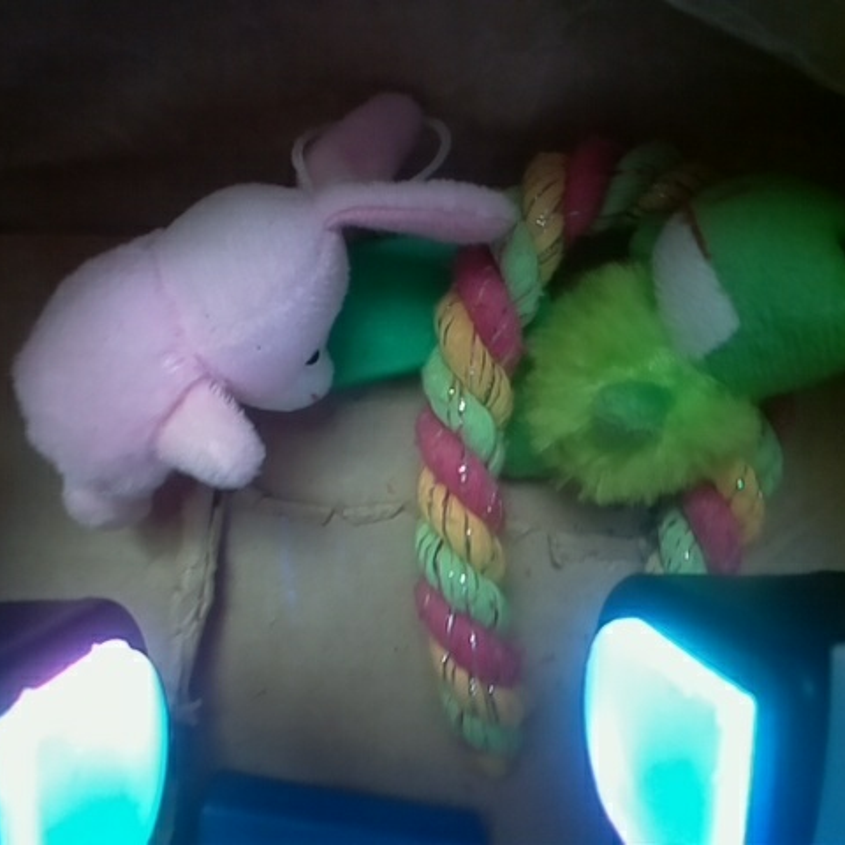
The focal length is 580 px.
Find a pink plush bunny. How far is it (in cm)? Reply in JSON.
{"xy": [203, 317], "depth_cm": 9.3}
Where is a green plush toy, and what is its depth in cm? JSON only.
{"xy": [766, 286], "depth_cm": 7.9}
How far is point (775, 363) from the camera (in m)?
0.083
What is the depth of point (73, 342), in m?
0.096
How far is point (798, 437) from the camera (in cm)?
12.7
